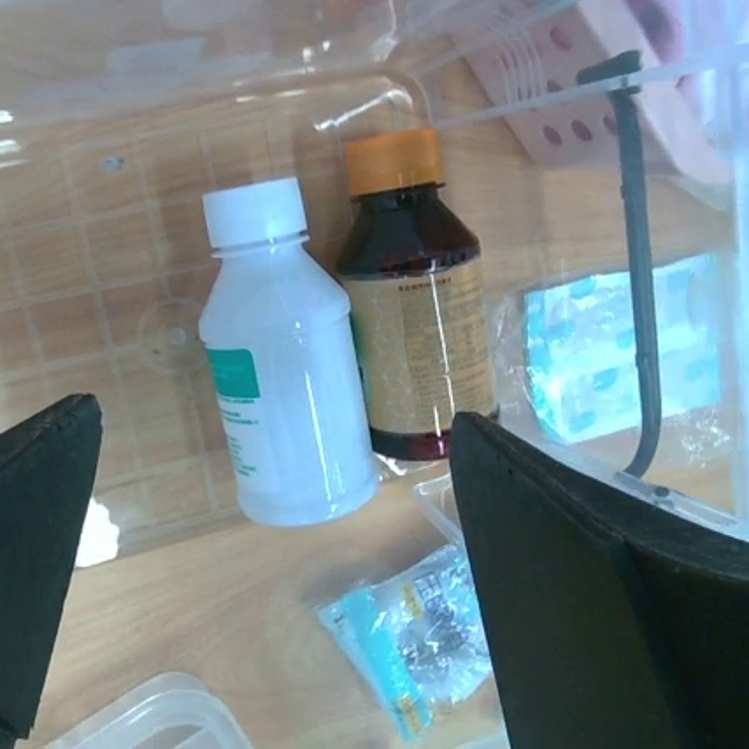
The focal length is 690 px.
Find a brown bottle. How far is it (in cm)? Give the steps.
Pixel: (411, 274)
Edges: (352, 308), (481, 282)
Size in the image = √((481 − 352)² + (308 − 282)²) = 132 px
Actual size ≈ 4.0 cm
Depth = focal length × actual size ÷ size in the image = 690 × 4.0 ÷ 132 = 20.9 cm
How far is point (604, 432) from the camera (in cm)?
27.5
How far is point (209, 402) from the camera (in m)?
0.24
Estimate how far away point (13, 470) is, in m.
0.10
